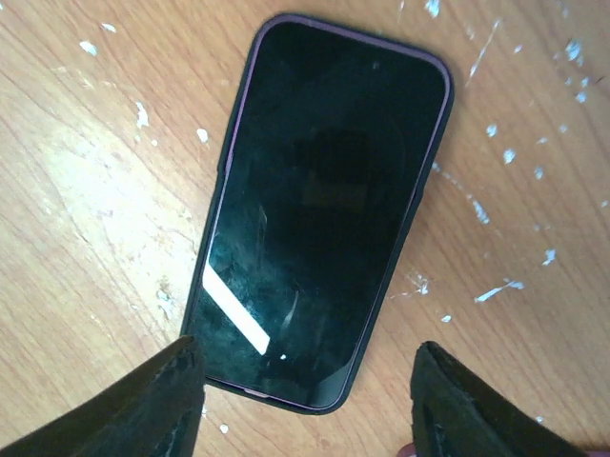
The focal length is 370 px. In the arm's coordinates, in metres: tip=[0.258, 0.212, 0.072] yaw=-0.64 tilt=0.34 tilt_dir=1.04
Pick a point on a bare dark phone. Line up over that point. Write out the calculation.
Bare dark phone: at (341, 109)
Going straight down, the gripper lands at: (315, 289)
Offset right in the image: about 0.009 m
Offset up in the image: about 0.069 m
Image right, in the arm's axes = (cos(yaw), sin(yaw)) = (cos(-0.64), sin(-0.64)) = (0.802, -0.597)
Image up, in the arm's axes = (-sin(yaw), cos(yaw)) = (0.597, 0.802)
Move = offset right * image right + offset up * image up = 0.009 * (0.802, -0.597) + 0.069 * (0.597, 0.802) = (0.048, 0.050) m
New position = tip + move = (0.258, 0.212) + (0.048, 0.050) = (0.306, 0.262) m
Length of the move = sqrt(0.048^2 + 0.050^2) = 0.069 m
Lined up to begin with (within 0.02 m)? 0.069 >= 0.02, so no
